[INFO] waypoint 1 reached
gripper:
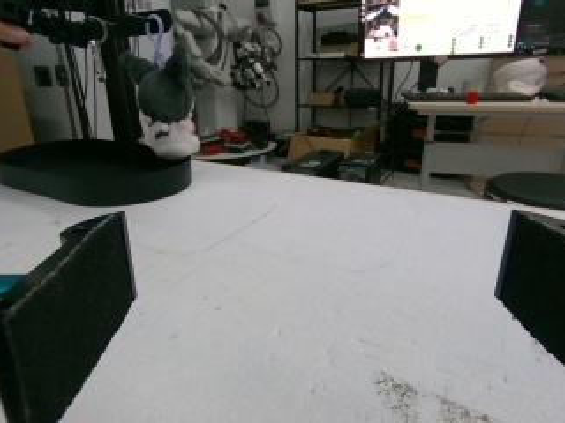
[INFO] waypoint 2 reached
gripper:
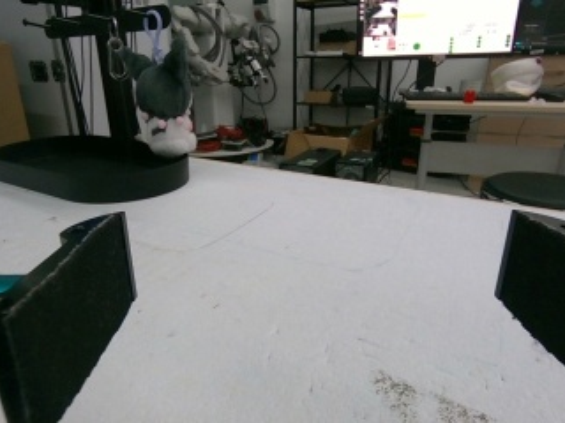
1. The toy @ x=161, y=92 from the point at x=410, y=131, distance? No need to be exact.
8 feet
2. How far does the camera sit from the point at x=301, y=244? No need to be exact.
1 foot
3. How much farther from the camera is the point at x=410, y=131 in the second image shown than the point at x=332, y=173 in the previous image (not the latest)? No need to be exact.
3 feet
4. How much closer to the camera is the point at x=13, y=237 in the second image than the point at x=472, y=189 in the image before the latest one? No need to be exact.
7 feet
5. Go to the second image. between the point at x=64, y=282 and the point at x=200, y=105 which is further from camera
the point at x=200, y=105
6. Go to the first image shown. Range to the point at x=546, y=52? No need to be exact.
5 feet
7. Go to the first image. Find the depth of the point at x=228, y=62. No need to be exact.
9 feet
